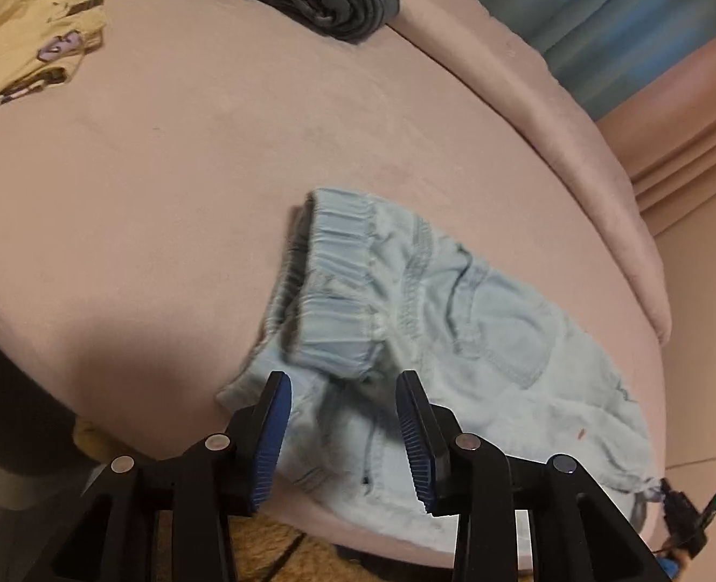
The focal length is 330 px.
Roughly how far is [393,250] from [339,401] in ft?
0.263

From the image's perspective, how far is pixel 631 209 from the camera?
747 mm

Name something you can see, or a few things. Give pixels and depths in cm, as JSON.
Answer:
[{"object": "bed", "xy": [134, 183], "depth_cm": 14.8}]

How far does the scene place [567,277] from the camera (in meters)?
0.410

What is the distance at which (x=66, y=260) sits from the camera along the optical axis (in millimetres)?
115

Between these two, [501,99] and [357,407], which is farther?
[501,99]

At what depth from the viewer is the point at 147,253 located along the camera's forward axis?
14.0 centimetres

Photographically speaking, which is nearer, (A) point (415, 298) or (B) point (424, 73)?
(A) point (415, 298)

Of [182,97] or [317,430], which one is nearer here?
[317,430]

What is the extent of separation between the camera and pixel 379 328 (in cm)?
14.2

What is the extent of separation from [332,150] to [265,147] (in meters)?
0.056

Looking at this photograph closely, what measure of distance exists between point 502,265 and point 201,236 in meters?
0.270

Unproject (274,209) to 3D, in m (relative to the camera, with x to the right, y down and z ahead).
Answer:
(-0.050, -0.049, 0.191)

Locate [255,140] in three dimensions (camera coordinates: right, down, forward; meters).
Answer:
(-0.070, -0.103, 0.204)

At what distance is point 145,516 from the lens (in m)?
0.051

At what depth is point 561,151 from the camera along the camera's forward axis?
1.772 feet

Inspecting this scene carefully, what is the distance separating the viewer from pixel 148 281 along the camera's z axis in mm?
136

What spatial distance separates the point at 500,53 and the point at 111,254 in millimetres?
801
